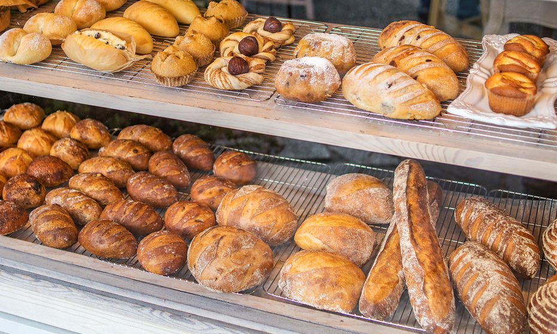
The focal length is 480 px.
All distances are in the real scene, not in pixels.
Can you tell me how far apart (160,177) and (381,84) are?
1.20 metres

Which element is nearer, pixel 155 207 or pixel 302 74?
pixel 302 74

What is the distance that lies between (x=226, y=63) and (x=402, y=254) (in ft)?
3.12

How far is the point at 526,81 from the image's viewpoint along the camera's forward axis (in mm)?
1499

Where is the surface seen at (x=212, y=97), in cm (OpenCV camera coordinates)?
(-24, -25, 172)

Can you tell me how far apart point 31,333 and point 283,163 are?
4.66 feet

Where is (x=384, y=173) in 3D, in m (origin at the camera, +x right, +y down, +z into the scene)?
(0.56, 0.03, 2.50)

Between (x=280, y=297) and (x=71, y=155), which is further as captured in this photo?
(x=71, y=155)

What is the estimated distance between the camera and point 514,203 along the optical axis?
2229 millimetres

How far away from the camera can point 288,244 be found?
6.75 feet

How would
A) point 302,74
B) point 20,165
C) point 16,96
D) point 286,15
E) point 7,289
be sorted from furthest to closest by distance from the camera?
1. point 286,15
2. point 16,96
3. point 20,165
4. point 7,289
5. point 302,74

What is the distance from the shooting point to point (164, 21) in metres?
2.09

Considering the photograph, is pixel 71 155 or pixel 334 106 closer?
pixel 334 106

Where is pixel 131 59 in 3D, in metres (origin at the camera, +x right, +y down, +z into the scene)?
(-0.58, -0.42, 1.87)

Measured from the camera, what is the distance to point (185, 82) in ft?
5.85

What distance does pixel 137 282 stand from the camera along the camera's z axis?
6.25 feet

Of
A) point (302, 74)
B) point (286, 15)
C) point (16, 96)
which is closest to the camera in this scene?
point (302, 74)

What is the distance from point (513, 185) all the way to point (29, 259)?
253 centimetres

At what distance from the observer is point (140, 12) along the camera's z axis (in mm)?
2108

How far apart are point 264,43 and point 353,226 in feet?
2.69

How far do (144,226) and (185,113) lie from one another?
614 millimetres

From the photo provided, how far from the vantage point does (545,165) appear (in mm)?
1346

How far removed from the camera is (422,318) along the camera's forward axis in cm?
156
